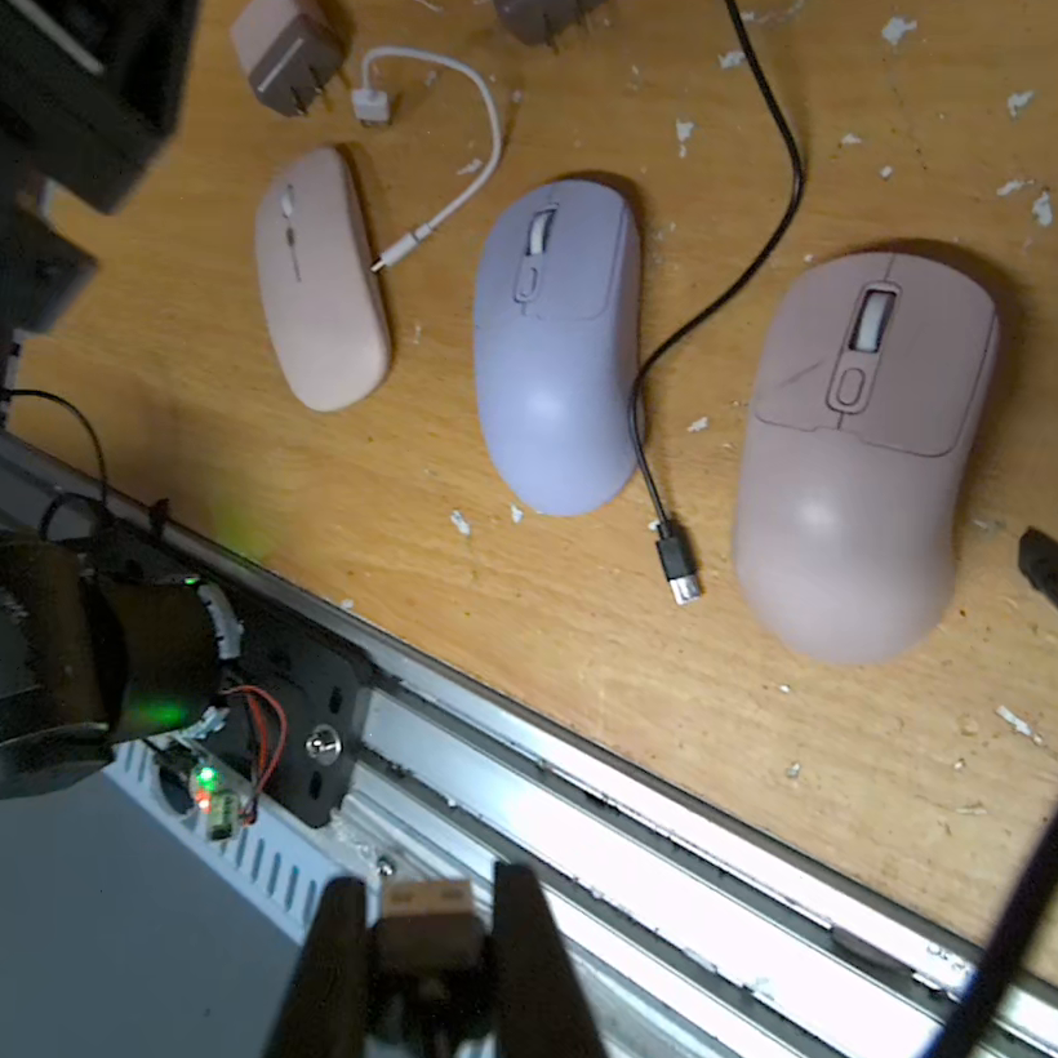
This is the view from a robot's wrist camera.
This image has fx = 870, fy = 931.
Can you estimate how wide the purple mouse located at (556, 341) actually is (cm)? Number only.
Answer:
5.6
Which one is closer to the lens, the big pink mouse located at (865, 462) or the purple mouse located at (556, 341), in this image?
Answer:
big pink mouse
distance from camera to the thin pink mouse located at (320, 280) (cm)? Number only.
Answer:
36.7
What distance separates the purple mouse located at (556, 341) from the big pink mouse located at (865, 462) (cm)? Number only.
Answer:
9.8
